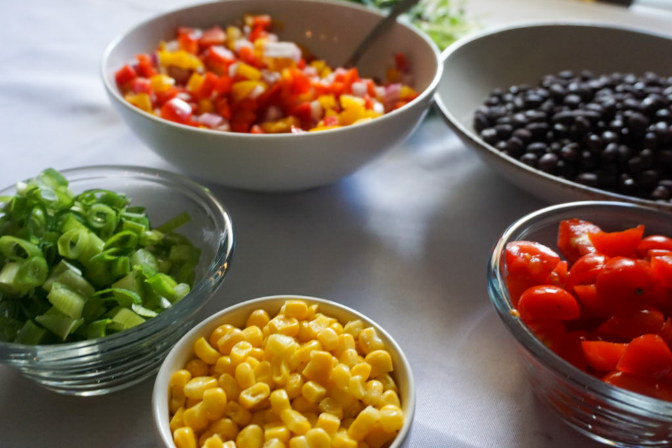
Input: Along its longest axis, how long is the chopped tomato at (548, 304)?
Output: 2.3cm
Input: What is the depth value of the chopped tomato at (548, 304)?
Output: 34.4cm
